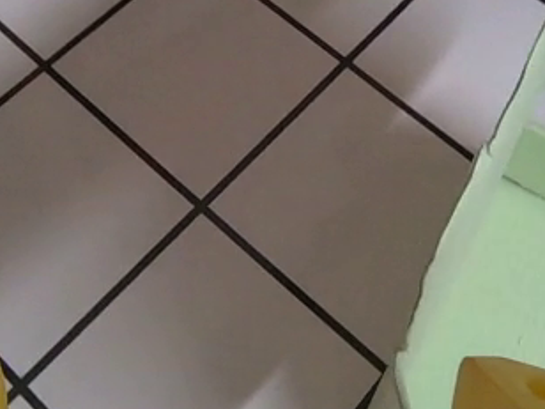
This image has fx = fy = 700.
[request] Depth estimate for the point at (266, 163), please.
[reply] 12.2 in
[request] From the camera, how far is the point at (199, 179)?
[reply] 11.9 in
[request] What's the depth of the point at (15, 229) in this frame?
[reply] 11.3 in
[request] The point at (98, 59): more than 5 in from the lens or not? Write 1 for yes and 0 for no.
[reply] 1
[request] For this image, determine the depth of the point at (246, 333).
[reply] 11.1 in
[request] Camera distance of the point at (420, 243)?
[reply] 11.9 in
